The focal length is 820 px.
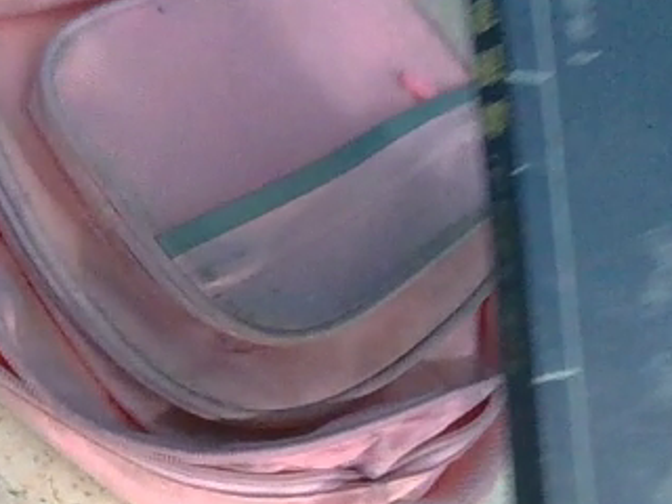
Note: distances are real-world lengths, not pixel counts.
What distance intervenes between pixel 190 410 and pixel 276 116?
5.20 inches

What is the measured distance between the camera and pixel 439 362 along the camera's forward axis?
35.3 cm

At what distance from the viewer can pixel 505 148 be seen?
13.9 centimetres

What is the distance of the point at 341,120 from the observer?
14.35 inches

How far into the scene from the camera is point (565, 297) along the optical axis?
13.8 centimetres

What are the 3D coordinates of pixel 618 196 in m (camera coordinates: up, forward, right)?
(0.009, 0.144, 0.048)

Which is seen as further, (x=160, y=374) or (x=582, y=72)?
(x=160, y=374)

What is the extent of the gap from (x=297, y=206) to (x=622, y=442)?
18.5 centimetres

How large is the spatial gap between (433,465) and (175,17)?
0.678ft

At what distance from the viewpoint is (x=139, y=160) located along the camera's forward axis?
280 millimetres

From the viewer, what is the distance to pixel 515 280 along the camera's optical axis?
5.42 inches

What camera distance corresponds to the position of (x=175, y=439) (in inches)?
10.72

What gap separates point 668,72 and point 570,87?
20 mm

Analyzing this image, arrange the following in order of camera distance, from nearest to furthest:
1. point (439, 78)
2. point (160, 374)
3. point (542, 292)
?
1. point (542, 292)
2. point (160, 374)
3. point (439, 78)

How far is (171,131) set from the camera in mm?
296

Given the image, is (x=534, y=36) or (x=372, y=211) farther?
(x=372, y=211)

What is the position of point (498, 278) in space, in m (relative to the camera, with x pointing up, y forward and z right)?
(-0.004, 0.140, 0.027)

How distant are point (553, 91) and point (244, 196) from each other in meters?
0.172

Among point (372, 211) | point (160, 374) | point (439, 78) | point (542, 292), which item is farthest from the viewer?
point (439, 78)

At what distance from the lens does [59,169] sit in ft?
0.894

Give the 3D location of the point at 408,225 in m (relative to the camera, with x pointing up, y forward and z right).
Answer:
(0.011, 0.343, 0.029)

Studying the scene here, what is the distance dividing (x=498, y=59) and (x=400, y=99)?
0.872 ft

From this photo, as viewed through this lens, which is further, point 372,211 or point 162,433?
point 372,211
